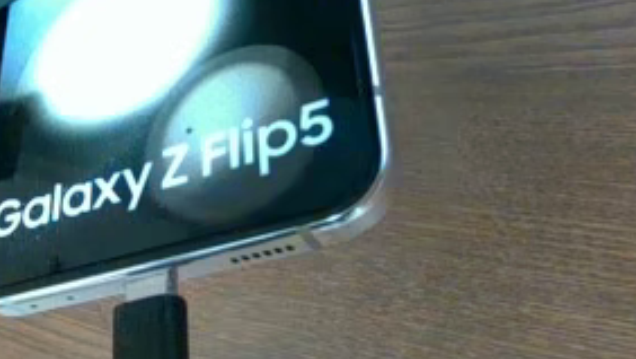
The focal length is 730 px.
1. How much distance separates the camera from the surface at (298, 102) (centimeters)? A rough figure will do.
Approximately 10 cm
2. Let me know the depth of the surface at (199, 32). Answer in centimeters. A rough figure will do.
Approximately 11 cm
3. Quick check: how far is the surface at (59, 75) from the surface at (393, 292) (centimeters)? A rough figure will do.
Approximately 18 cm
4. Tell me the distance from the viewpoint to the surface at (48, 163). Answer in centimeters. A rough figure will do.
Approximately 11 cm
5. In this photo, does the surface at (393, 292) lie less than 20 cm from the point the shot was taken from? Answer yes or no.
No
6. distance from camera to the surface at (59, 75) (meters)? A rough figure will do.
Approximately 0.12 m
